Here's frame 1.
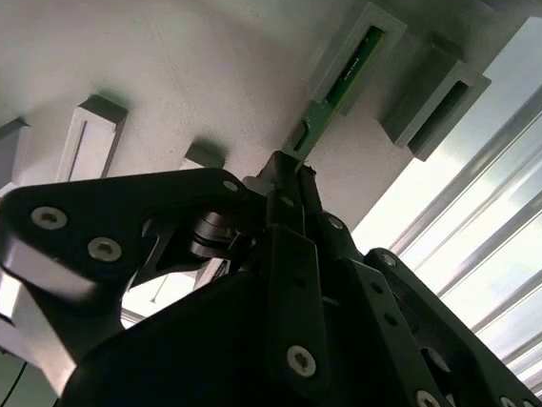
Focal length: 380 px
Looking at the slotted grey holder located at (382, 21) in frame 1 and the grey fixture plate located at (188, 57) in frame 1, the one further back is the grey fixture plate.
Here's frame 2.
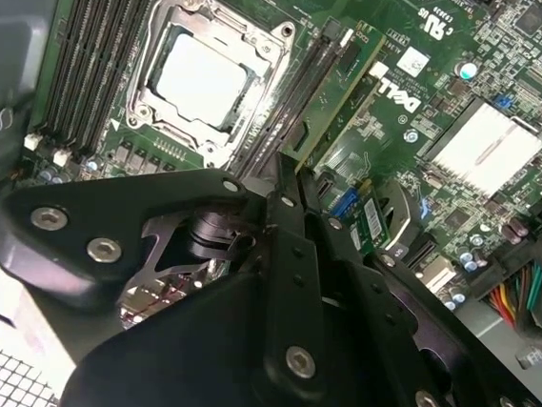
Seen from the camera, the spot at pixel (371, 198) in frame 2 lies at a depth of 21.3 cm.
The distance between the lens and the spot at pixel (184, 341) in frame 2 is 6.5 cm.
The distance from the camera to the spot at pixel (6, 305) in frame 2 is 7.1 cm.
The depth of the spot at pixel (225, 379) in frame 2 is 6.2 cm.
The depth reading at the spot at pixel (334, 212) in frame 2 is 24.6 cm.
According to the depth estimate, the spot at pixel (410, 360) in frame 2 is 7.5 cm from the camera.
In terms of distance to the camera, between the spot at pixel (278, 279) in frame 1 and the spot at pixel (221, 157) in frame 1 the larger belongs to the spot at pixel (221, 157) in frame 1.
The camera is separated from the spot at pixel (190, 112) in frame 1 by 16.0 cm.
